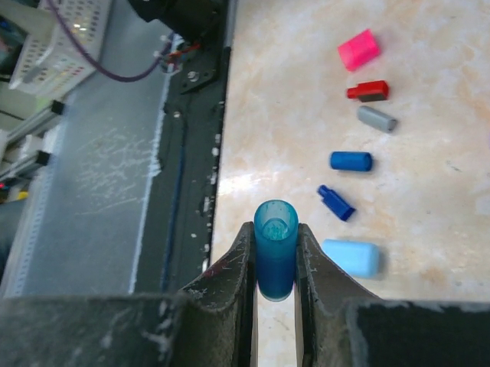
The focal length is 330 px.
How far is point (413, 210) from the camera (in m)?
0.23
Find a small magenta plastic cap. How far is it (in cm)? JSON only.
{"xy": [359, 50], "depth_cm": 27.8}
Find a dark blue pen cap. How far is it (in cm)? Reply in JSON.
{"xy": [346, 160], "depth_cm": 25.4}
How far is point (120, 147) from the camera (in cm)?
50.5
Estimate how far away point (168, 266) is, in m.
0.36
